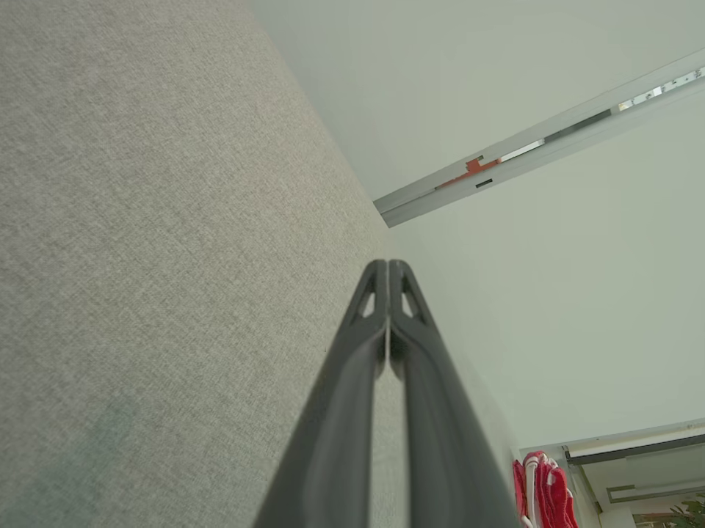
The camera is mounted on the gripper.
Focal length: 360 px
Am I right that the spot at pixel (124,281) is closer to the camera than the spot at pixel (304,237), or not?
Yes
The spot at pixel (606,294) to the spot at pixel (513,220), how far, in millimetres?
294
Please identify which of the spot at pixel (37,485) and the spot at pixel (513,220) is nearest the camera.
spot at pixel (37,485)
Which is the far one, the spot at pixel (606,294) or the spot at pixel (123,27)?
spot at pixel (606,294)
